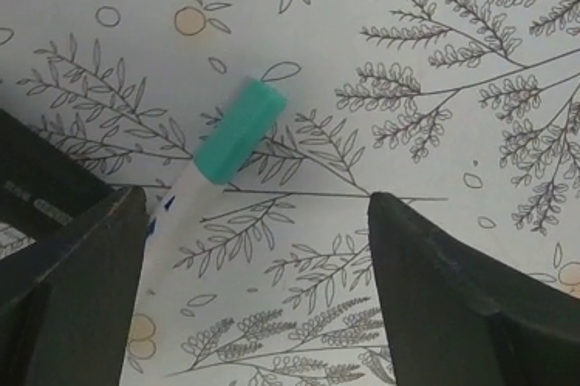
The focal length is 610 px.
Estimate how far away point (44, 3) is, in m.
0.17
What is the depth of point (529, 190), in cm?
18.9
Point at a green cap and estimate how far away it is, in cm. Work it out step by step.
Location: (259, 105)
Edge pixels: (206, 178), (272, 87)
Span in the image = √((272 - 206)² + (178 - 87)²) = 112 px
Physical span ≈ 3.1 cm
Depth = focal length × physical span / span in the image = 610 × 3.1 / 112 = 16.9 cm
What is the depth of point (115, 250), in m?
0.12
